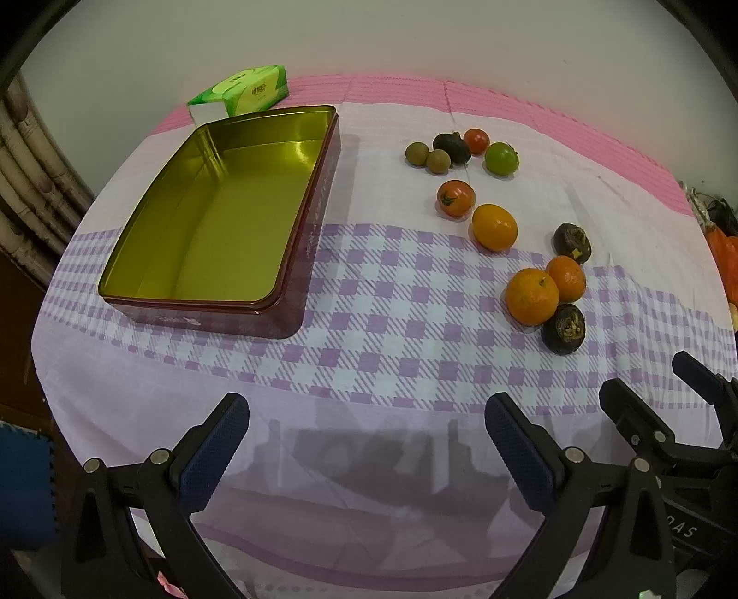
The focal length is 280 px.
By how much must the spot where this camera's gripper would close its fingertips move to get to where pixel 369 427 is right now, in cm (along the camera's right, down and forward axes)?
(0.2, 3.5, 3.1)

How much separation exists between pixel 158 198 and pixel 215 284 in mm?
125

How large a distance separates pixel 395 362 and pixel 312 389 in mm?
55

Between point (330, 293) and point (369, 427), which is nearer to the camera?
point (369, 427)

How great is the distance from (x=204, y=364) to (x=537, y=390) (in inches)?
9.33

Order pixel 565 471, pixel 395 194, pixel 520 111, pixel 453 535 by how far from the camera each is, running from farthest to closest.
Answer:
pixel 520 111
pixel 395 194
pixel 453 535
pixel 565 471

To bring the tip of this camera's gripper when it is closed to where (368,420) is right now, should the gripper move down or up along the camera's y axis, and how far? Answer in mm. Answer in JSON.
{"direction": "down", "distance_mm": 30}

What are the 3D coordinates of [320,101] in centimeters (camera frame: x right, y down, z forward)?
(-7.0, -31.9, 33.6)

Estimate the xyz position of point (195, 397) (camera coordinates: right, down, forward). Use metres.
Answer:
(-0.122, 0.061, 0.169)

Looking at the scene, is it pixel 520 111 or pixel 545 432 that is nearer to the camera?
pixel 545 432

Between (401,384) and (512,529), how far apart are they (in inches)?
5.16

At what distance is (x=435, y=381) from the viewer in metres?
0.172

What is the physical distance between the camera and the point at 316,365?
0.178 meters

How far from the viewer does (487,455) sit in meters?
0.152

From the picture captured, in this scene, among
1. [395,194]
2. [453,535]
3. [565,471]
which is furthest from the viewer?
[395,194]

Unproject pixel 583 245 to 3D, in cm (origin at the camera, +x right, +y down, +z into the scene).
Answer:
(19.2, -6.0, 19.3)

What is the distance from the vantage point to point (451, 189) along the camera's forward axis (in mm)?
209

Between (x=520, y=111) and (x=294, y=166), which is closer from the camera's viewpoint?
(x=294, y=166)

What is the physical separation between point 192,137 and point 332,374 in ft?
1.009

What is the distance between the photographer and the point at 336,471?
0.151m

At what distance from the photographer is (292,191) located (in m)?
0.243

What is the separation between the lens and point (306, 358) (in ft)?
0.590

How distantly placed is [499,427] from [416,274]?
5.23 inches

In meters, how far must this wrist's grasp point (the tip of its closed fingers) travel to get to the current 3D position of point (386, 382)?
0.044

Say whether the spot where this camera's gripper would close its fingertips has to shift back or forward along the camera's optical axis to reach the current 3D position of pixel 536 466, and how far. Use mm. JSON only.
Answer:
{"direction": "back", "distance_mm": 67}

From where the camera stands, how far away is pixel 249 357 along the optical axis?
0.593 ft

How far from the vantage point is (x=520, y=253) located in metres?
0.214
